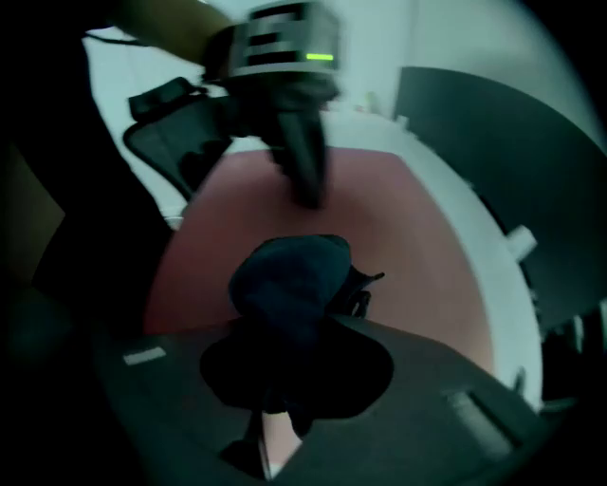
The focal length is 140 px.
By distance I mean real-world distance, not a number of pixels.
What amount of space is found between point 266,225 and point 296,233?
0.037 meters

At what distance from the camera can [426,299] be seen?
0.112m

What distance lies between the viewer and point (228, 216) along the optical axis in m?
0.167

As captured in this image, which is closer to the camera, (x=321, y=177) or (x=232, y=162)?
(x=321, y=177)

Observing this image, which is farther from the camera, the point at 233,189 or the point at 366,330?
the point at 233,189

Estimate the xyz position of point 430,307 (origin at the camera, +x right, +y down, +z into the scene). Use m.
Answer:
(0.122, 0.065, 0.107)

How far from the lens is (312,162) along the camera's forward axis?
14.2 cm

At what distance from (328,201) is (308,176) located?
1.92 inches

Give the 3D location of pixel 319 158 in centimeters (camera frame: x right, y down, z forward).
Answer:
(1.6, -9.3, 15.0)

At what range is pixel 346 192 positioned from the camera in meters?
0.194

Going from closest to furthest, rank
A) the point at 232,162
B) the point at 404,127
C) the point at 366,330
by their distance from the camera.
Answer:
the point at 366,330, the point at 232,162, the point at 404,127

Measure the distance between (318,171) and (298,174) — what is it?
24 mm

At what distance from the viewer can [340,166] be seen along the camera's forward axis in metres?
0.232

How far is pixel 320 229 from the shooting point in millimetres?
158

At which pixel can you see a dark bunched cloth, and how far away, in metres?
(289, 280), 0.096 metres

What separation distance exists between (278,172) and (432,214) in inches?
9.70

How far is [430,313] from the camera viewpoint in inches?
4.10

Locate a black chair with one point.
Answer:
[181,143]

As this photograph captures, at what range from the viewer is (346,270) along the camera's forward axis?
0.391 feet
